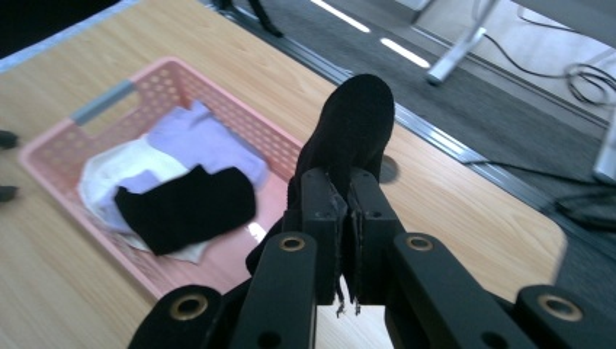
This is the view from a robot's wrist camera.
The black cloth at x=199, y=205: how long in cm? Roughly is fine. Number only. 15
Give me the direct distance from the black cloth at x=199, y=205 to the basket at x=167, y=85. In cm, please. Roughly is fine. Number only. 18
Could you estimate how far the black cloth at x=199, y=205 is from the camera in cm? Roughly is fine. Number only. 38
